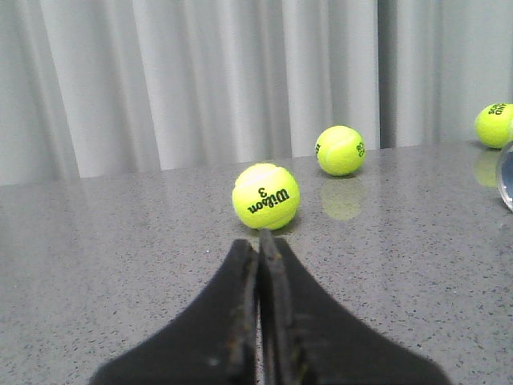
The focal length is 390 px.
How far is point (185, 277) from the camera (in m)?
0.331
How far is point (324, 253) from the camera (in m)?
0.345
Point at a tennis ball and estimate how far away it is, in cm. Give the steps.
Location: (266, 190)
Edge pixels: (232, 196), (299, 196)
Span in the image = 299 - 232 = 67 px
Actual span ≈ 6.6 cm
Distance = focal length × actual span / span in the image = 390 × 6.6 / 67 = 38.4 cm
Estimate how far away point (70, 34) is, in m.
0.617
